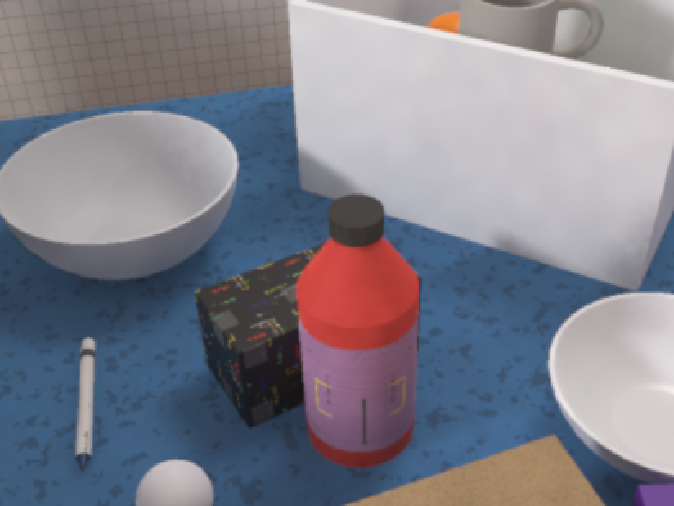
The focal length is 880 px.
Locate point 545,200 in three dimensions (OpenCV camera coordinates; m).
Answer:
(0.157, -0.039, 0.659)

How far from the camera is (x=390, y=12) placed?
81.8cm

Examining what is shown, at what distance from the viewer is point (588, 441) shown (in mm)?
502

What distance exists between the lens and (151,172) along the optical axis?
0.765m

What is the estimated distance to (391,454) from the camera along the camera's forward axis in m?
0.546

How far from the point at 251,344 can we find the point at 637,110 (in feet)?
0.974

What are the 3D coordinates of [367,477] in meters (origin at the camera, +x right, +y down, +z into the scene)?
(0.019, 0.137, 0.539)

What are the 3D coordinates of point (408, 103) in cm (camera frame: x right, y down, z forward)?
(5.4, -11.3, 67.3)

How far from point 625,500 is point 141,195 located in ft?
1.516

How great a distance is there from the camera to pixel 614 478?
0.530m

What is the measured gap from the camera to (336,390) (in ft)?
1.657

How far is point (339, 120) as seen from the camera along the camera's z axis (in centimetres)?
71.7

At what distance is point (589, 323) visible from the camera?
582 mm

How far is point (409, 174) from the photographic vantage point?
0.712 metres
